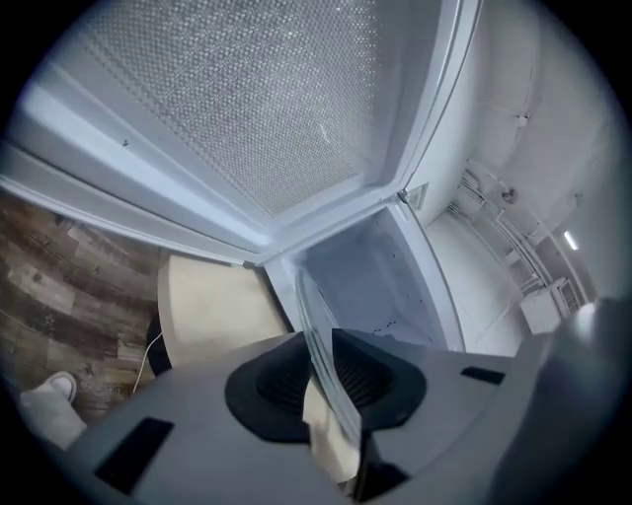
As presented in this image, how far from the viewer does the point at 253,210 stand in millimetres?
124

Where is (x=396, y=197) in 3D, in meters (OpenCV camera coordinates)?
(0.114, -0.084, 0.198)

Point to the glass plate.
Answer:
(321, 346)

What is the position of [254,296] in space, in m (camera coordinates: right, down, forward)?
(-0.088, 0.057, 0.188)

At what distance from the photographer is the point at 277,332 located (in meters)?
0.20

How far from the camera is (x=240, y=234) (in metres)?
0.12

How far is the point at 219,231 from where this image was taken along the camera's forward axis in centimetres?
10.5

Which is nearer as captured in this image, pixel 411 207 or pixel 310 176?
pixel 310 176

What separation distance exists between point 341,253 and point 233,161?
39.4cm

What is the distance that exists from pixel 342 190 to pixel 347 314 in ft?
1.25

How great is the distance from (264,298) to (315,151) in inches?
7.65

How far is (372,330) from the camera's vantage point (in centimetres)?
40.2

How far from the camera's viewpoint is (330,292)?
44.5cm

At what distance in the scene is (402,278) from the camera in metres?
0.32

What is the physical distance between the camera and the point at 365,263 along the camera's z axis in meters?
0.44

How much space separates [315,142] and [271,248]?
0.407 ft

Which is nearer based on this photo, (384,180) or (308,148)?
(308,148)

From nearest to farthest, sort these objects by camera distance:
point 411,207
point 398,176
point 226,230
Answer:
point 226,230 → point 398,176 → point 411,207
